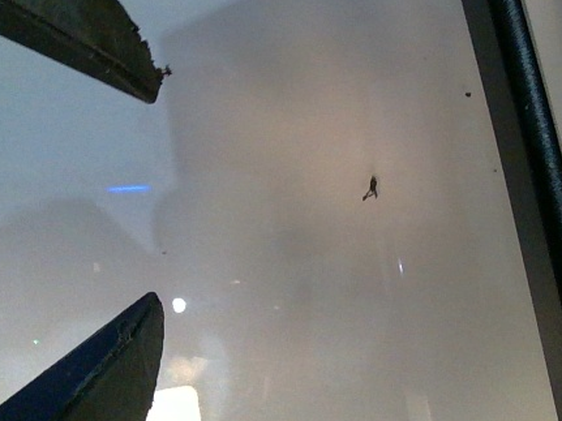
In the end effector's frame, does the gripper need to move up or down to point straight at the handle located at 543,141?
Up.
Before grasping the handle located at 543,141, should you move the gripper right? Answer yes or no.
Yes.
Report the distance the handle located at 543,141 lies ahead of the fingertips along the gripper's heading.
8 mm.
